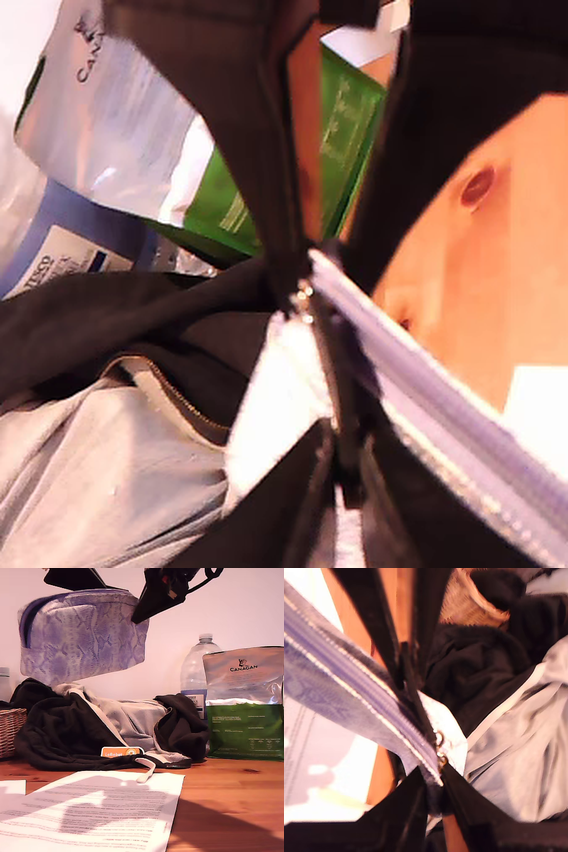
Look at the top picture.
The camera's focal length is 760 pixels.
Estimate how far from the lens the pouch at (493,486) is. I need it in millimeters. The pouch at (493,486) sits about 119 millimeters away.
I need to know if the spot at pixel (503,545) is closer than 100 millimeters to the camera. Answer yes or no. Yes
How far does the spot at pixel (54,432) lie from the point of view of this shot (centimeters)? Roughly 49.3 centimeters.
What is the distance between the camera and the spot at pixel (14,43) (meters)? I'd estimate 0.698 meters.
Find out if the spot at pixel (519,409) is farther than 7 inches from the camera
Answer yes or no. Yes
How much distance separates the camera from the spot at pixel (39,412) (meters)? Looks like 0.507 meters.
